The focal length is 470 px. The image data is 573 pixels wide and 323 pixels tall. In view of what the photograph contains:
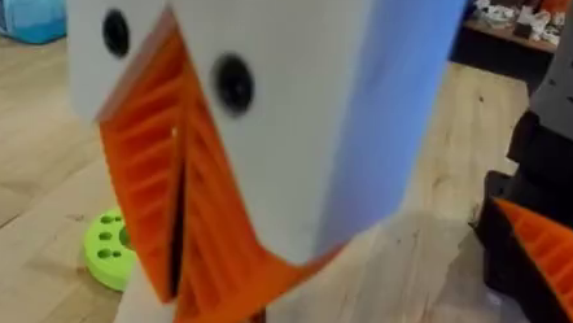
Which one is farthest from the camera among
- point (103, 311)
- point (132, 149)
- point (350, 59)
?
point (103, 311)

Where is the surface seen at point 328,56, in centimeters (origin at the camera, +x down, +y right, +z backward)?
(-1.7, 0.7, -8.1)

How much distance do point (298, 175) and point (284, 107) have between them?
0.52 inches

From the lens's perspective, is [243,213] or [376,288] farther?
[376,288]

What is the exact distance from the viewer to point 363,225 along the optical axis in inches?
4.02

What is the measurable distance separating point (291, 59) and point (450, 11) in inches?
1.21

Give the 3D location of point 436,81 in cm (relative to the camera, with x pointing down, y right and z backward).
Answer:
(-1.6, 3.0, -9.6)

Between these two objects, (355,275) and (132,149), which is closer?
(132,149)

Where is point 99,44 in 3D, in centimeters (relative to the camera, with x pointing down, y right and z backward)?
(-3.2, -5.2, -13.1)

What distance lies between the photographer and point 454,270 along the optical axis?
423 millimetres

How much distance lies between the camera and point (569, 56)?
0.356 metres

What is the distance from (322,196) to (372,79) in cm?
2.3

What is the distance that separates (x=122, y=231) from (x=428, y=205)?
311 millimetres

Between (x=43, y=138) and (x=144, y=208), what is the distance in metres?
0.394

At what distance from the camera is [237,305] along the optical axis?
0.405 feet

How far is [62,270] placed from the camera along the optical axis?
0.344 m

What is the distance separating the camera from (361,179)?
0.307 feet

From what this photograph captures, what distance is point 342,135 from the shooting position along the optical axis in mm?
84

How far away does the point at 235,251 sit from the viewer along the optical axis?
119mm

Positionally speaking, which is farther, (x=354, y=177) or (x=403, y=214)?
(x=403, y=214)

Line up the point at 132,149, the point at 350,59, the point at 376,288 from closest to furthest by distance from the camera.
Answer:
the point at 350,59, the point at 132,149, the point at 376,288

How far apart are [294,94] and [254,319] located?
0.213 ft

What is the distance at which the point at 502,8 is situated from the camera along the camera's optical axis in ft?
6.317
